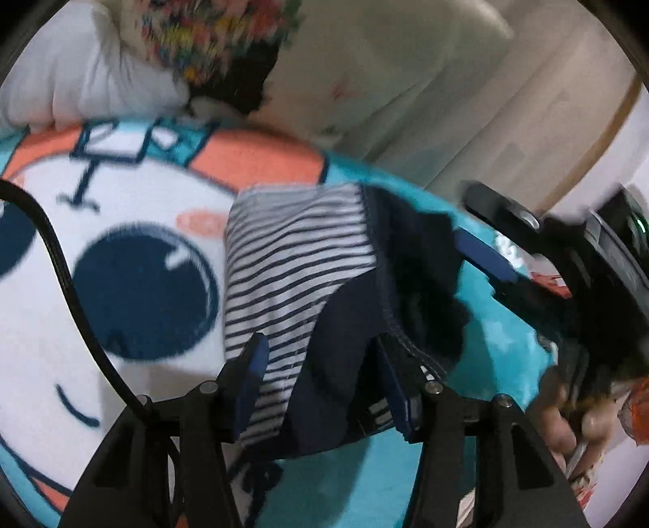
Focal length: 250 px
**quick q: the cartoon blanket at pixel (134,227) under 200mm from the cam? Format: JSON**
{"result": true}

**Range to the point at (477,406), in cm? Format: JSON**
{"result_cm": 6.4}

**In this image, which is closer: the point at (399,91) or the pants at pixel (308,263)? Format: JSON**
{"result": "pants at pixel (308,263)"}

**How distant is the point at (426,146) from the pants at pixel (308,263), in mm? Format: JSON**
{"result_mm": 305}

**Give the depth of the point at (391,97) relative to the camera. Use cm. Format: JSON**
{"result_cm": 22.0}

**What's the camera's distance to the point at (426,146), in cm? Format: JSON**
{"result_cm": 31.1}

